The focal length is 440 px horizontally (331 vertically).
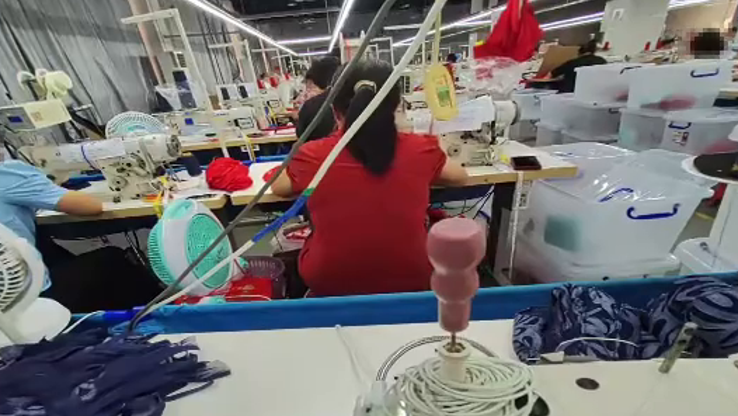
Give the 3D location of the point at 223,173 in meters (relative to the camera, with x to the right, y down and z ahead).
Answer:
(-0.483, -0.143, 1.504)

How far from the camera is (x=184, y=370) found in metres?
0.499

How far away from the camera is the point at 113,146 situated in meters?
1.461

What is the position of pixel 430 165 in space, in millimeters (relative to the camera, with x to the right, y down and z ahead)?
(146, -126, 1146)

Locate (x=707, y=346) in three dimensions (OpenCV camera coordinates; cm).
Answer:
(29.1, 15.8, 37.5)

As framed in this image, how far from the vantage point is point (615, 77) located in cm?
394.6

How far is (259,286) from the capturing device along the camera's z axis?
136.7 centimetres

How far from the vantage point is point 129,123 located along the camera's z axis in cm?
175.4

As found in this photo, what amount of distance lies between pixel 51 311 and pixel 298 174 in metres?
0.723

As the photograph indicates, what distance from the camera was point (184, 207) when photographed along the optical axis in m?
1.193

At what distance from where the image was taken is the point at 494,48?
5.700ft

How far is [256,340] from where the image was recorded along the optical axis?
0.570m

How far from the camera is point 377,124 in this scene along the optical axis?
1.099 m
